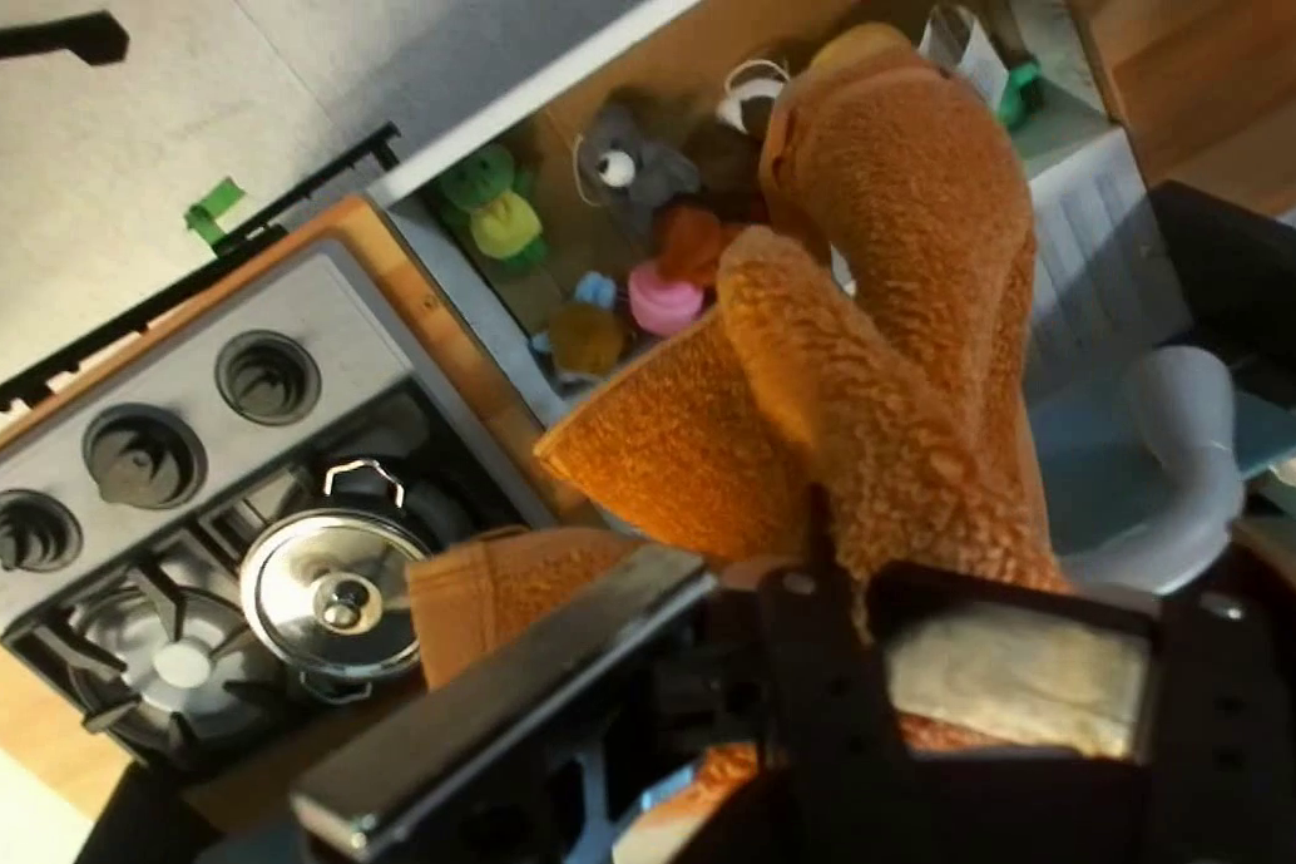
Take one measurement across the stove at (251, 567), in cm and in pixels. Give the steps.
Real span ≈ 20.6 cm
Edges: (118, 371), (344, 704)
Apparent span = √((344 - 118)² + (704 - 371)²) = 402 px
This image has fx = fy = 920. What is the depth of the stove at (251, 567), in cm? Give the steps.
Depth = focal length · real span / apparent span = 920 · 20.6 / 402 = 47.1 cm
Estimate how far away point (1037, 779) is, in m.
0.090
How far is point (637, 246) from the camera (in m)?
0.509
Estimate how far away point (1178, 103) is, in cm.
42.1
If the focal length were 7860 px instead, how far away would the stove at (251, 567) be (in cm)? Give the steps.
Depth = focal length · real span / apparent span = 7860 · 20.6 / 402 = 402.8 cm
